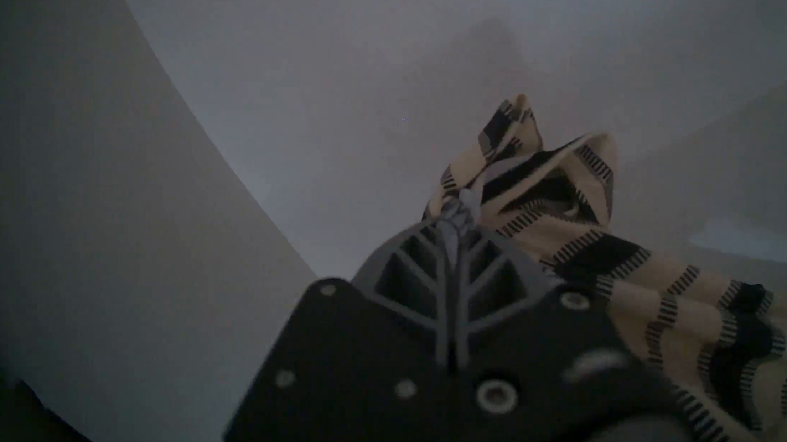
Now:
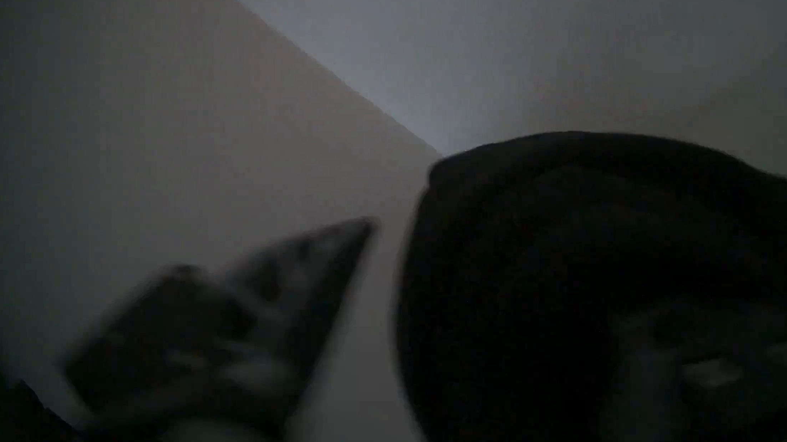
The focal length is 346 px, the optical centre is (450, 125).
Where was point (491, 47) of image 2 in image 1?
[294, 128]
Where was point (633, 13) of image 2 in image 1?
[397, 140]
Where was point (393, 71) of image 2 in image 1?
[222, 119]
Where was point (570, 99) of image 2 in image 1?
[345, 186]
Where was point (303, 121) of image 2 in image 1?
[134, 140]
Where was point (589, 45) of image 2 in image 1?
[363, 152]
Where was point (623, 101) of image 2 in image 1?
[383, 199]
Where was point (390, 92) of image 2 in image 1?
[217, 134]
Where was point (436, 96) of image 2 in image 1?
[249, 149]
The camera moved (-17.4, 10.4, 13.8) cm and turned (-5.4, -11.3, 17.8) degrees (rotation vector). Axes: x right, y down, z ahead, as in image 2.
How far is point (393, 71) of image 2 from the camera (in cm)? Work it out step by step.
Match in image 1: (222, 119)
Lens distortion: too large to triangulate
Depth by eye ≈ 44.2 cm
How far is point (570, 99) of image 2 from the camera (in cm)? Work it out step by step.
Match in image 1: (345, 186)
Lens distortion: small
Without the rotation = (345, 186) rotated by (5.4, 11.3, -17.8) degrees = (434, 169)
Shift in x = 434 - 570 = -136 px
Pixels from centre = 434 - 450 = -16 px
Depth = (focal length * move right - pixels from centre * move ahead) / shift = (346 * (-17.4) - (-16) * 13.8) / (-136) = (-6020.4 - (-220.8)) / (-136) = -5799.6 / (-136) = 42.6 cm
